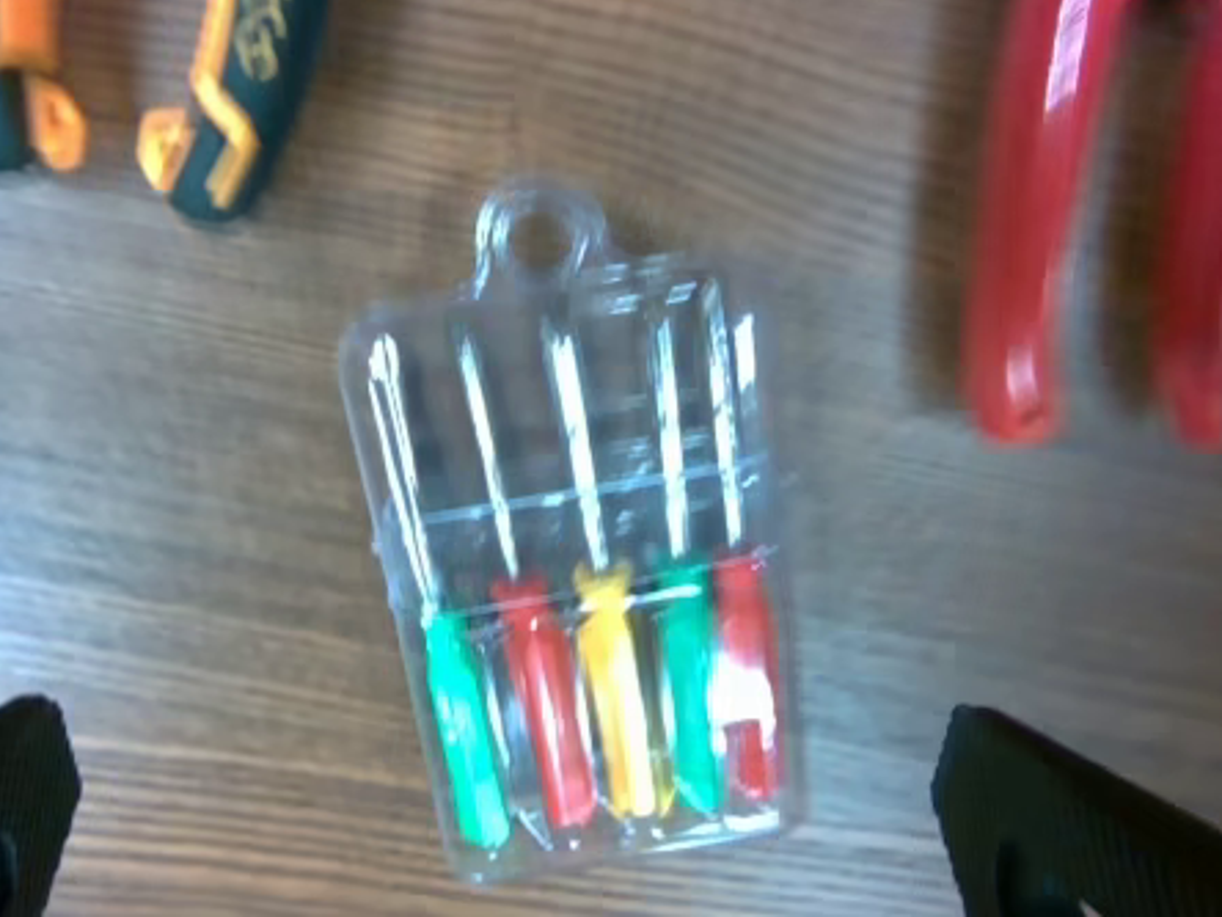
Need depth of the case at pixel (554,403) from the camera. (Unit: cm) 16.5 cm
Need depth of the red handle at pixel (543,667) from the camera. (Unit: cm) 17.8 cm
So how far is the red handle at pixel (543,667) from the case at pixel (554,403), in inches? 2.1 in
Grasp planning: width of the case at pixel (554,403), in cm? 7.7 cm
